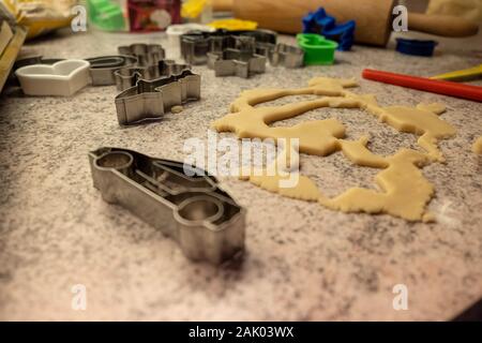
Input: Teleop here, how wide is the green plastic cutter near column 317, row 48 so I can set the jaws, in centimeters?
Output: 4.5
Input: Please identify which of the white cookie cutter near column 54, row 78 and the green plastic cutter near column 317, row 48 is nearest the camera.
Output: white cookie cutter
